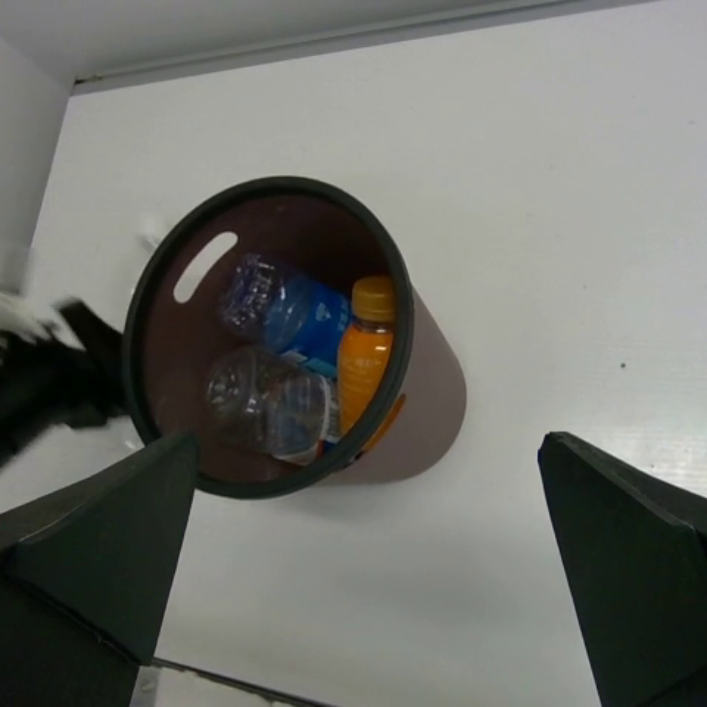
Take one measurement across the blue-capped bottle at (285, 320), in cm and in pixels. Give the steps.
Actual span ≈ 5.8 cm
Opposite edges: (272, 350), (307, 277)
Span in pixels = √((307 - 272)² + (350 - 277)²) = 81 px
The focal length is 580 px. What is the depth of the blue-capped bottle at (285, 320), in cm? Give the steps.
Depth = focal length · actual span / span in pixels = 580 · 5.8 / 81 = 41.5 cm
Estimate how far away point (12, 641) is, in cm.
7.3
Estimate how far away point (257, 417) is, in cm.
39.0
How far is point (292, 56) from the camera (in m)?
0.72
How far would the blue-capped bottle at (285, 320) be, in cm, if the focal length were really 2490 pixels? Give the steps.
Depth = focal length · actual span / span in pixels = 2490 · 5.8 / 81 = 178.3 cm
